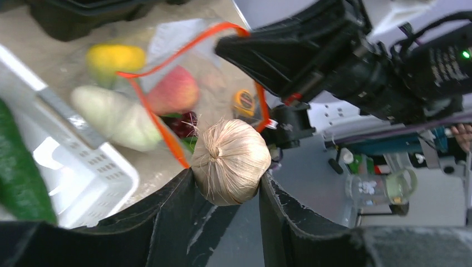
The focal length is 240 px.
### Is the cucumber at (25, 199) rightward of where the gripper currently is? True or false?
False

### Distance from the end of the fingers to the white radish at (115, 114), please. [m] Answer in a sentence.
The separation between the fingertips and the white radish at (115, 114) measures 0.204 m.

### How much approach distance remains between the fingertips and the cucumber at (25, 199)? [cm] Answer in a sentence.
The approach-axis offset between the TCP and the cucumber at (25, 199) is 3.5 cm.

